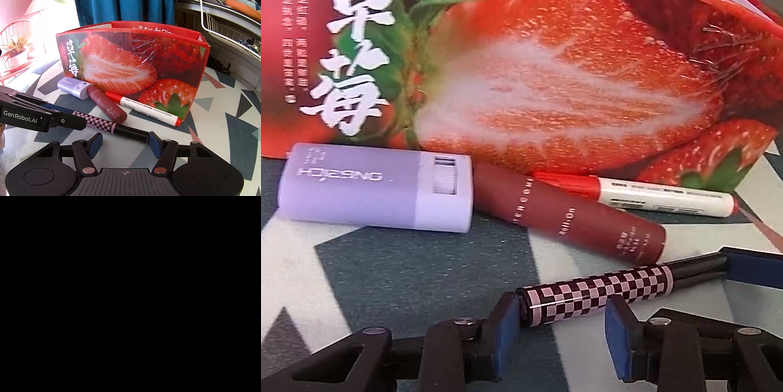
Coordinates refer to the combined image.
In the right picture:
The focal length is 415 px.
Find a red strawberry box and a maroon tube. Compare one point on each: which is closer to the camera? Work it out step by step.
Red strawberry box: pixel (512, 53), depth ≈ 16.7 cm
Maroon tube: pixel (568, 219), depth ≈ 19.4 cm
Compare the depths: 16.7 < 19.4
Answer: red strawberry box
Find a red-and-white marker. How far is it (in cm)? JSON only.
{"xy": [652, 196], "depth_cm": 23.7}
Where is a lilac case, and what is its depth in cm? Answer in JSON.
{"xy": [375, 195], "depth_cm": 16.3}
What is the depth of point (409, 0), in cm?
13.9
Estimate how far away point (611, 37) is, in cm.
16.9
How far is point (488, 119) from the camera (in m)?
0.191
